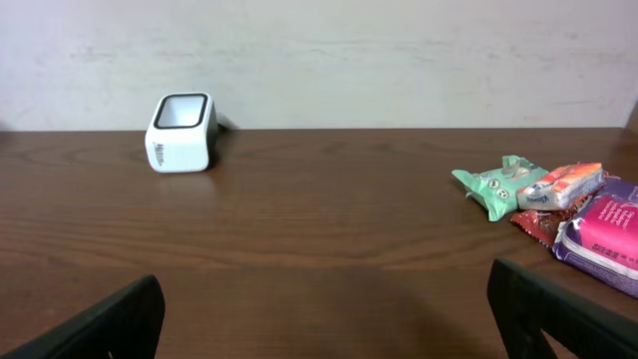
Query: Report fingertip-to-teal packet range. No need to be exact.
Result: Close to 36 cm.
